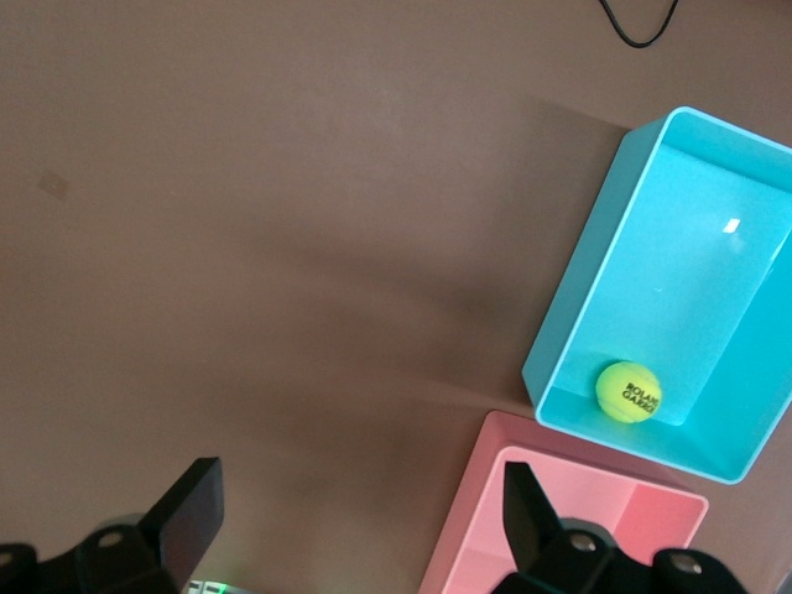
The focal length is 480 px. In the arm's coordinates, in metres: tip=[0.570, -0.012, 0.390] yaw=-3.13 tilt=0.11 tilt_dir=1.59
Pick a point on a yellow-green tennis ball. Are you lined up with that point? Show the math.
Yellow-green tennis ball: at (628, 389)
Spot straight below the gripper: (385, 275)
Gap right in the picture ≈ 0.265 m
Gap up in the picture ≈ -0.120 m
Picture right, in the arm's axes = (cos(yaw), sin(yaw)) = (cos(-3.13), sin(-3.13)) = (-1.000, -0.012)
Picture up, in the arm's axes = (-sin(yaw), cos(yaw)) = (0.012, -1.000)
Move = gap right × picture right + gap up × picture up = 0.265 × (-1.000, -0.012) + (-0.120) × (0.012, -1.000) = (-0.266, 0.117) m
Goal = tip + move = (0.570, -0.012) + (-0.266, 0.117) = (0.304, 0.105) m
Distance to move = √((-0.266)² + 0.117²) = 0.291 m
Lined up (within 0.02 m)? 0.291 ≥ 0.02, so no
